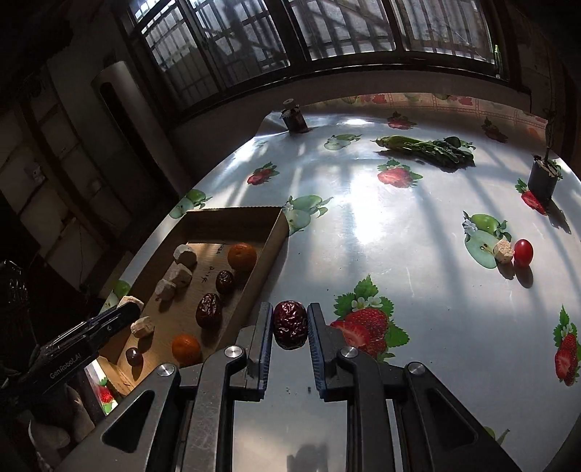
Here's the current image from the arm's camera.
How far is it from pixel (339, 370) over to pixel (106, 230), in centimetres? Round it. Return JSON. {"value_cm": 215}
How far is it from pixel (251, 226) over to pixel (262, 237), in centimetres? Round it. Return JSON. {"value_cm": 3}
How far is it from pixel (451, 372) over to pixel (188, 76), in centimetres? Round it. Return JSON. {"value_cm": 224}
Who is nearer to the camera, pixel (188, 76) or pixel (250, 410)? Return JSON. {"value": "pixel (250, 410)"}
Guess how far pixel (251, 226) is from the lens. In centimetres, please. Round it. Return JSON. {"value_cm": 32}
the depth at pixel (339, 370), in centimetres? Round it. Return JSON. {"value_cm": 7}
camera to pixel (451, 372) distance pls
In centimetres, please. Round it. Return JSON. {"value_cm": 13}
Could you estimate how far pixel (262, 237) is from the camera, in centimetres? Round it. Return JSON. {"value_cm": 30}
